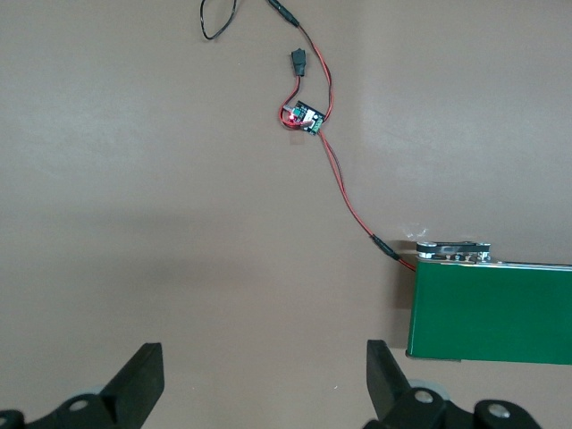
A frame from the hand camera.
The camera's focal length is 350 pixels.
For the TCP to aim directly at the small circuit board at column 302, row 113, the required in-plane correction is 3cm to the right and 19cm up.
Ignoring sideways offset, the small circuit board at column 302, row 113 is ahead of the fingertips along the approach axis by 39cm.
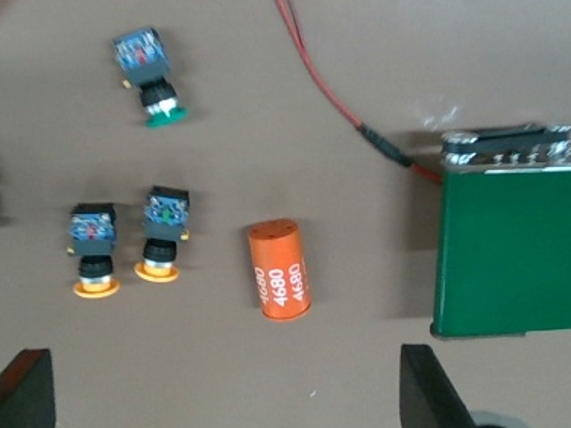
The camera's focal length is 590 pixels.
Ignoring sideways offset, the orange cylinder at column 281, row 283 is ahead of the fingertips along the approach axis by 34cm.
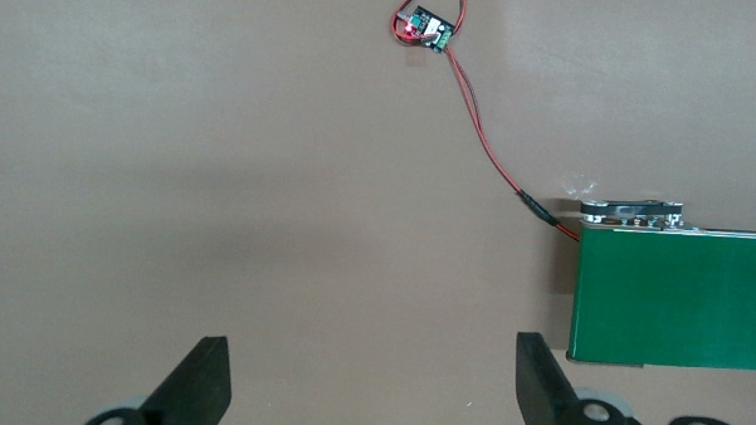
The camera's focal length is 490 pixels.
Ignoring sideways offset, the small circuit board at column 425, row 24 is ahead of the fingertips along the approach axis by 40cm.
